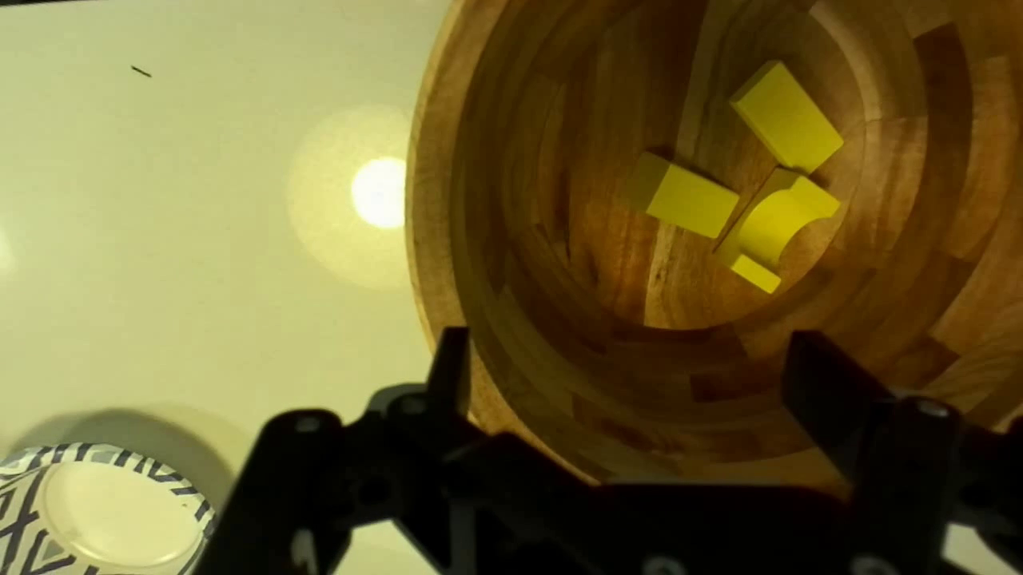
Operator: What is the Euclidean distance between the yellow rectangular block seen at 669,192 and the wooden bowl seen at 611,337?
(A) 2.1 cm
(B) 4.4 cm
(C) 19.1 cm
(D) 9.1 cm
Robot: D
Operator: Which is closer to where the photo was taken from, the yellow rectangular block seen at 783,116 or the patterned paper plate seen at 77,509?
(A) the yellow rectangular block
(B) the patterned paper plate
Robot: A
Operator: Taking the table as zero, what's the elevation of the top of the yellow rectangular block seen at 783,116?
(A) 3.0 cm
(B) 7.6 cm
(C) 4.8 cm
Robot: A
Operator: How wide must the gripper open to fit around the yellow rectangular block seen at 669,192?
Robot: 2.9 cm
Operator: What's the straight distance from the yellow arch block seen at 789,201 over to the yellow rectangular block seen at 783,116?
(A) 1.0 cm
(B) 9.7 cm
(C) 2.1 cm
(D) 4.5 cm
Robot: D
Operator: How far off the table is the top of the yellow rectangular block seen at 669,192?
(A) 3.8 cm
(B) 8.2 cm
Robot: A
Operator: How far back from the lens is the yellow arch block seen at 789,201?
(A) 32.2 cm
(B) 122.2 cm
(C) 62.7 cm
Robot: A
